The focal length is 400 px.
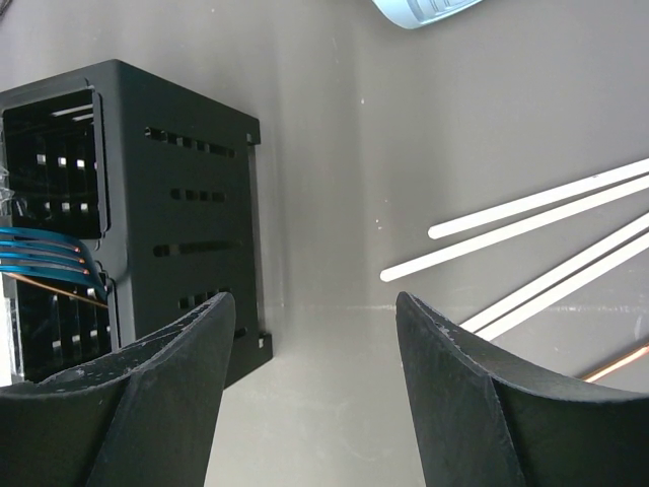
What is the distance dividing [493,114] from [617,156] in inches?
2.84

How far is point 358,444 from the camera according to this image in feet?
0.968

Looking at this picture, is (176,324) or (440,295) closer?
(176,324)

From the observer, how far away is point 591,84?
0.736ft

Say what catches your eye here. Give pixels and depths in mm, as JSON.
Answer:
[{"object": "brown stick", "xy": [620, 361], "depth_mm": 226}, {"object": "black caddy", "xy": [184, 194], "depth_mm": 229}]

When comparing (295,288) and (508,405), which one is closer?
(508,405)

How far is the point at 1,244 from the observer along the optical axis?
0.448 ft

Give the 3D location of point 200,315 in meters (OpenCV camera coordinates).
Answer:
(-0.035, 0.019, 0.113)

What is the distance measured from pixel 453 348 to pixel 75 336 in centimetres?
26.0

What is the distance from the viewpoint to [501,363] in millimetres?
82

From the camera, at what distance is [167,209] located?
21.7cm

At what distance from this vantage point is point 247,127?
11.54 inches

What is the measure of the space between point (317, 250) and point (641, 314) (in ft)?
0.662

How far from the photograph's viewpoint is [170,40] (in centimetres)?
33.6

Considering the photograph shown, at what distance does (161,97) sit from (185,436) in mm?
184

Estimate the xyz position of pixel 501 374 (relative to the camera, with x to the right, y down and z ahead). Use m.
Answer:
(0.034, 0.024, 0.075)

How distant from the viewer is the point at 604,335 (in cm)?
23.0

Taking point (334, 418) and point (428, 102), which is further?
point (334, 418)
